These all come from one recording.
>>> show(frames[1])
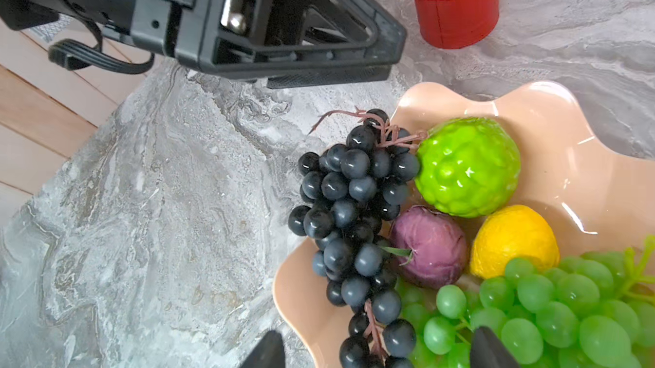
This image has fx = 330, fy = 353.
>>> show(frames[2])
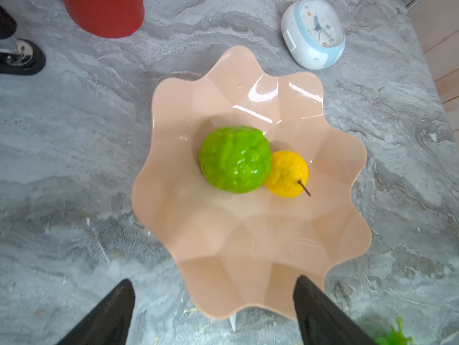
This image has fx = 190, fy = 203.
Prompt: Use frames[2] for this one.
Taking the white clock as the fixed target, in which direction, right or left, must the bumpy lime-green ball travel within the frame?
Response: right

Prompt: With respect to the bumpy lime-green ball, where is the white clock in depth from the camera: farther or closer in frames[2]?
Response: farther

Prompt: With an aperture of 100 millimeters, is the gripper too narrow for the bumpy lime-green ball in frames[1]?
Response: nope

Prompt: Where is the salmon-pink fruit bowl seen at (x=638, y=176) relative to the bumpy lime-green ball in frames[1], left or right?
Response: right

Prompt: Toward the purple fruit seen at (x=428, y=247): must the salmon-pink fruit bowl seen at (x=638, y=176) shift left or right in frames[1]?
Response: left

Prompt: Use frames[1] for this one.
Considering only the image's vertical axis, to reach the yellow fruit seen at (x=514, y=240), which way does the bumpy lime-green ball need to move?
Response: down

